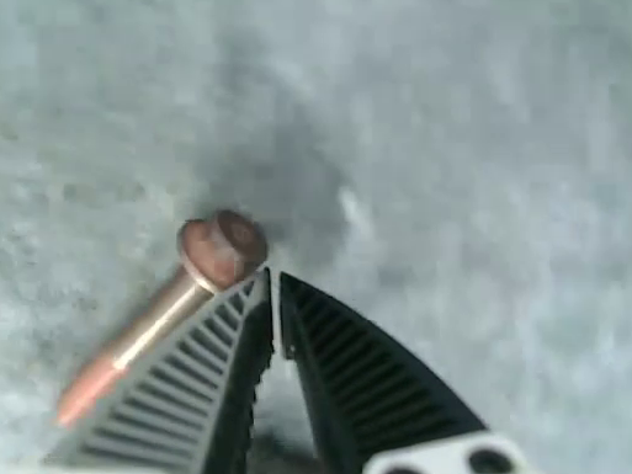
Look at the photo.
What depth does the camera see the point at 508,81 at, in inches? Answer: 4.3 inches.
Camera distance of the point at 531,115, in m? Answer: 0.112 meters.
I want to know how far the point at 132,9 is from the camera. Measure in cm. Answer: 11.2 centimeters.
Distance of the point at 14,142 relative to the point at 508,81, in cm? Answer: 10.7 centimeters.
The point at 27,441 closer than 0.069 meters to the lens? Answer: No.
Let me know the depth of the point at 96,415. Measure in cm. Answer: 8.6 centimeters.
